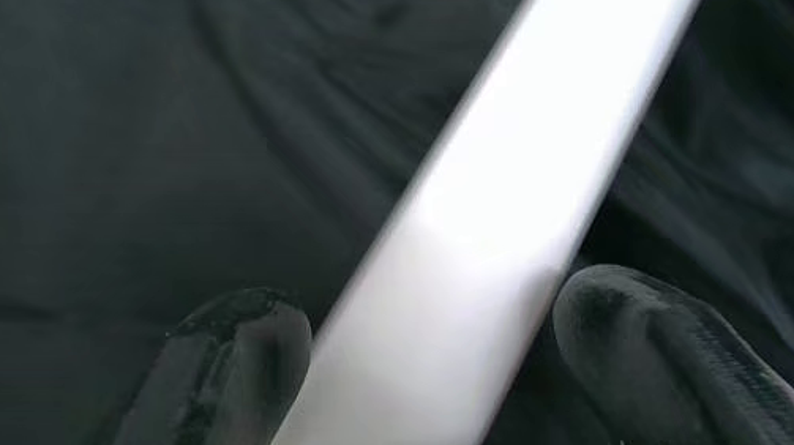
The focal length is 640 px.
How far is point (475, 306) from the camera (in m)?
0.11
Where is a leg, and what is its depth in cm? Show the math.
Pixel: (494, 196)
Opposite edges: (418, 171), (575, 248)
Size in the image = sqrt((575 - 418)^2 + (248 - 171)^2) = 175 px
True size: about 3.3 cm
Distance = focal length * true size / size in the image = 640 * 3.3 / 175 = 12.1 cm
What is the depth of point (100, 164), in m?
0.17
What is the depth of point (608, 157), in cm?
13.1
